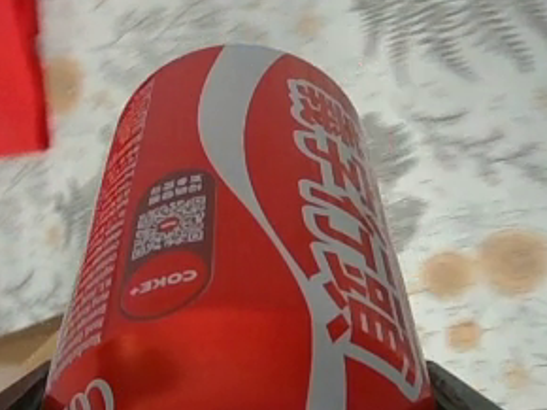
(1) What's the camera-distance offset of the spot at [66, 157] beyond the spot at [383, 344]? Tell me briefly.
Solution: My estimate is 0.484 metres.
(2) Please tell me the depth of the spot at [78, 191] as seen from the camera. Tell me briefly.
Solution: About 0.587 metres.
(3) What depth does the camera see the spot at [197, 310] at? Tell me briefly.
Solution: Estimated at 0.100 metres.
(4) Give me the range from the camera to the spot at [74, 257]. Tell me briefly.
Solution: 0.592 metres or so.
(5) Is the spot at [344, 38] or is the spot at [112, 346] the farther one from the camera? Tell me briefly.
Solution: Looks like the spot at [344, 38].
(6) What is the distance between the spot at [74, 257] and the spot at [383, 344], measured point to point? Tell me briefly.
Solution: Around 0.518 metres.
